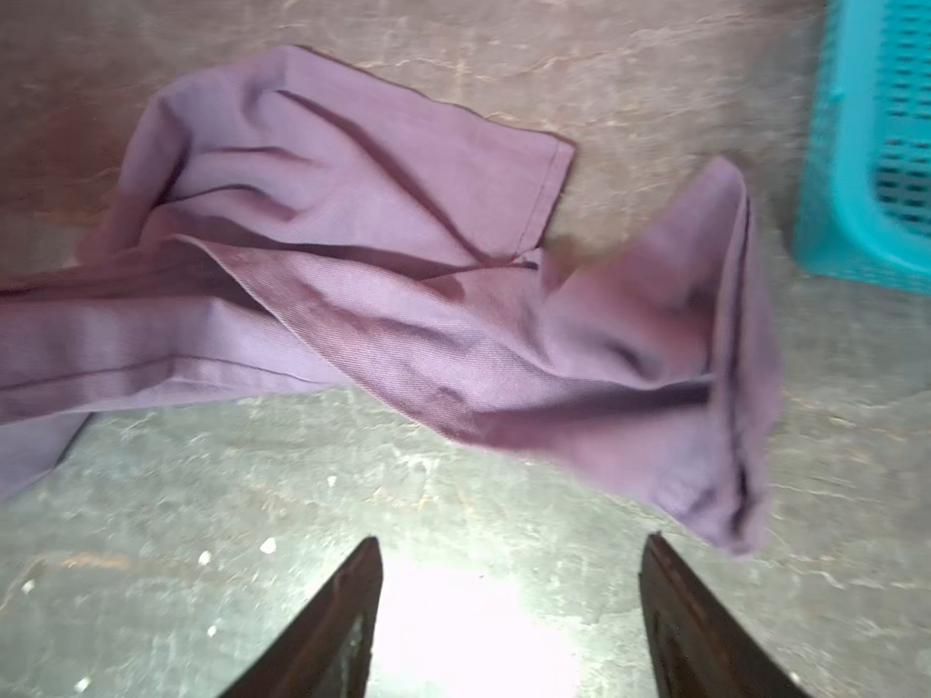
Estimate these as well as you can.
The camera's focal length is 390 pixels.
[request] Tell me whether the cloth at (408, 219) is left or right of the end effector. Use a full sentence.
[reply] The side of the gripper that the cloth at (408, 219) is on is the left.
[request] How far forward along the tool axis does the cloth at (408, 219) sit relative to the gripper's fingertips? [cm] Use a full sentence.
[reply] The axial distance from the jaws to the cloth at (408, 219) is 23 centimetres.
